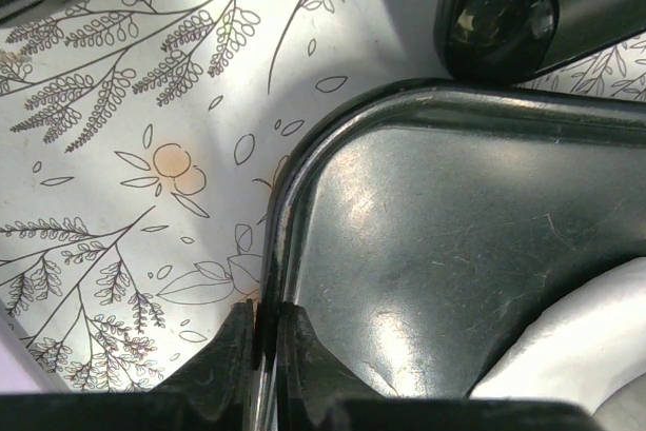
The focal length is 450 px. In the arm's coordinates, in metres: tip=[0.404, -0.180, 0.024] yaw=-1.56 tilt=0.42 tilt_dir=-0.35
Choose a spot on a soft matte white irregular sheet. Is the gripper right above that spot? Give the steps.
Soft matte white irregular sheet: pixel (638, 321)
Where the gripper would land: (267, 298)
Offset right in the image ≈ 0.137 m
Offset up in the image ≈ -0.011 m
Image right, in the arm's axes = (cos(yaw), sin(yaw)) = (cos(-1.56), sin(-1.56)) = (0.011, -1.000)
Image up, in the arm's axes = (-sin(yaw), cos(yaw)) = (1.000, 0.011)
Move = offset right × image right + offset up × image up = 0.137 × (0.011, -1.000) + (-0.011) × (1.000, 0.011) = (-0.009, -0.137) m
Target = tip + move = (0.404, -0.180) + (-0.009, -0.137) = (0.395, -0.317) m
Length of the move = √((-0.009)² + (-0.137)²) = 0.137 m
Lined up (within 0.02 m)? 0.137 ≥ 0.02, so no
